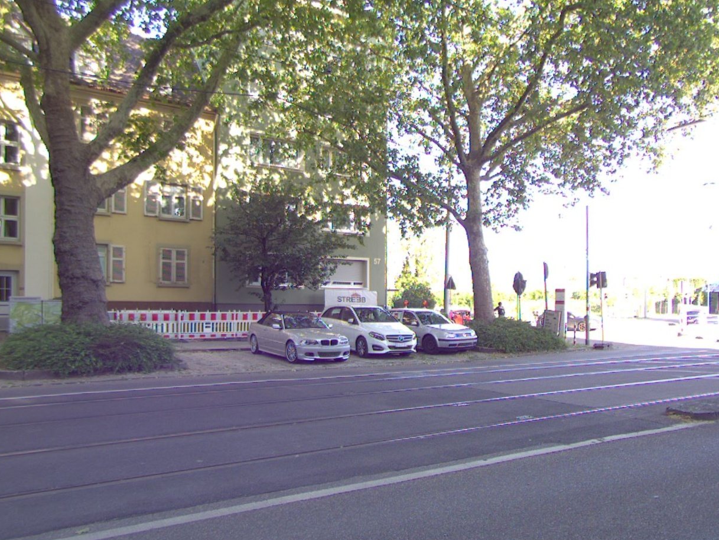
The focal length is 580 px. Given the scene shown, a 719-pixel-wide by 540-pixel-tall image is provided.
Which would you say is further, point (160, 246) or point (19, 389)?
point (160, 246)

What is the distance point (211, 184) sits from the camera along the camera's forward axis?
92.6 ft

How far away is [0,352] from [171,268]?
14738 millimetres

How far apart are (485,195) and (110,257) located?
55.2 ft

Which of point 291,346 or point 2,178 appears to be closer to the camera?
point 291,346

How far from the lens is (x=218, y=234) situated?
2786cm

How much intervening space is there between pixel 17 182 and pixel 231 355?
13.6 metres

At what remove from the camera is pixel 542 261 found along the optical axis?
21919 millimetres

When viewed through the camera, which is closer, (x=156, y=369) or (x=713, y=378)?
(x=713, y=378)

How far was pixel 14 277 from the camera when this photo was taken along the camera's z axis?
23602 millimetres

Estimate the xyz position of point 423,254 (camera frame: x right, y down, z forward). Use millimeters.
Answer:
(7440, -1729, 67067)

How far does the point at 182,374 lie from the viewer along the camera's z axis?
12.0 metres

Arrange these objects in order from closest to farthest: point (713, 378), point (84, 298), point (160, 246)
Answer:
point (713, 378), point (84, 298), point (160, 246)

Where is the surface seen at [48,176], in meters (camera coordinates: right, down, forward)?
(-7.51, -2.15, 14.17)

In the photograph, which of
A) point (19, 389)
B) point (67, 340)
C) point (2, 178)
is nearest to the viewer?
point (19, 389)

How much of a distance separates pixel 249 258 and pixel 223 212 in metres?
4.94

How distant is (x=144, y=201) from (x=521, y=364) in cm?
1923

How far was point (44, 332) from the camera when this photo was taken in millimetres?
13176

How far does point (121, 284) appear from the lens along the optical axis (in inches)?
1017

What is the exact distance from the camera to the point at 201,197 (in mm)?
27915

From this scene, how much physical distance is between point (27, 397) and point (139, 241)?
1874 centimetres

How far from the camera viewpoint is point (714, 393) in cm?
851

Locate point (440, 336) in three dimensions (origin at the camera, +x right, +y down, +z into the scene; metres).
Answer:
(2.62, 2.06, 18.76)
